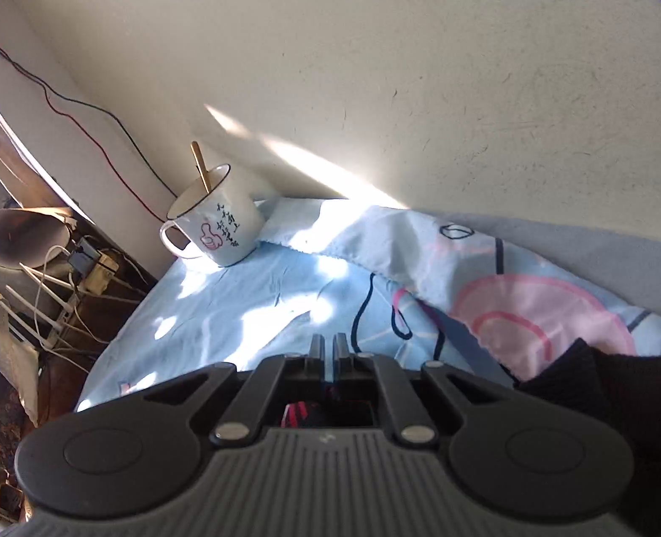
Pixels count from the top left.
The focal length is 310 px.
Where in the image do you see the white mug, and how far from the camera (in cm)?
(214, 223), 28.1 centimeters
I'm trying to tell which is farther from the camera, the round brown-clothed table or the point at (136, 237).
not in the image
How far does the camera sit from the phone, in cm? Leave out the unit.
phone not found
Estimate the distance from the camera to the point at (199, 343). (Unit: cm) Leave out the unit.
26.1
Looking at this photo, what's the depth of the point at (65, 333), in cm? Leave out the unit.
42.6
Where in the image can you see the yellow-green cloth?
can't see any yellow-green cloth
